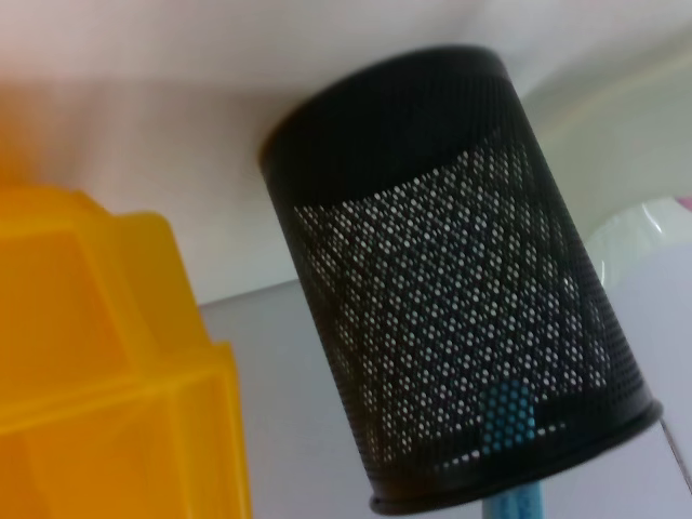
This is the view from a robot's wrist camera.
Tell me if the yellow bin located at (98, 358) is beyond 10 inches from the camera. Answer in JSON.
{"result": false}

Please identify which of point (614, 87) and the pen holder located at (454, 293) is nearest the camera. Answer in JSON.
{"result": "pen holder located at (454, 293)"}

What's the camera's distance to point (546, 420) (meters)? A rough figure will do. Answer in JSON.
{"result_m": 0.15}

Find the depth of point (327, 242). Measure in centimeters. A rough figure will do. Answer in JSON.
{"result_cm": 17}

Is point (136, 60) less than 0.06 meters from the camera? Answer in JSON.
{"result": false}

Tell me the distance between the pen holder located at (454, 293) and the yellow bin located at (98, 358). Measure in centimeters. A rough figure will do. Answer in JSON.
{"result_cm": 8}

